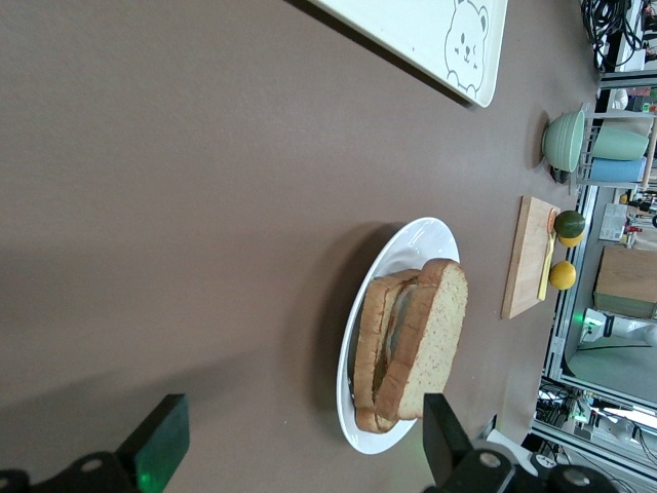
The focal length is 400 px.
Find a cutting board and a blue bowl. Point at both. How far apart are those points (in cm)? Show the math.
Cutting board: at (530, 245), depth ≈ 78.9 cm
Blue bowl: at (565, 134), depth ≈ 74.3 cm
Difference in the image plane ≈ 21.5 cm
Depth difference = 78.9 − 74.3 = 4.6 cm
Distance = √(difference in the image plane² + depth difference²) = √(21.5² + 4.6²) = 22.0 cm
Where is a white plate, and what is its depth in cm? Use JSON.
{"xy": [425, 238], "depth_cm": 37.6}
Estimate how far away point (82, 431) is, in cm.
18.0
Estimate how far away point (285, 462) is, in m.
0.302
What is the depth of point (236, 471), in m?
0.262
